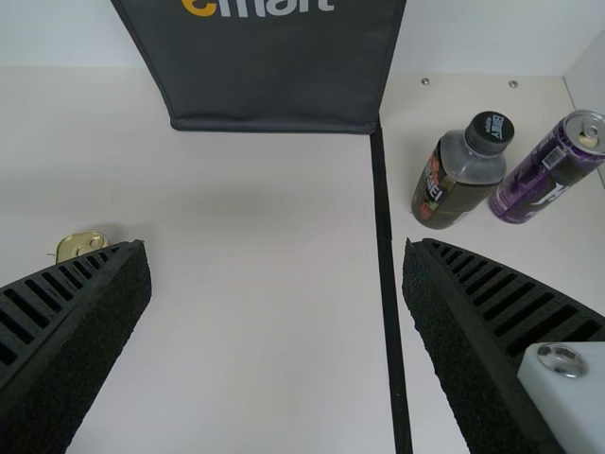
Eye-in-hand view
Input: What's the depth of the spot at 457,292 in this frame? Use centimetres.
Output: 8.6
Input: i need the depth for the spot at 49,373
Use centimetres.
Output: 6.7
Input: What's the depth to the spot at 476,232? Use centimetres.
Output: 48.3
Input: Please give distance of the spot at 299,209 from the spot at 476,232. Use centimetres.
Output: 23.4
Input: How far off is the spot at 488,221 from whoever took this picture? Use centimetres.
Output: 49.0
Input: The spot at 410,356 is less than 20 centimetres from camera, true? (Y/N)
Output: N
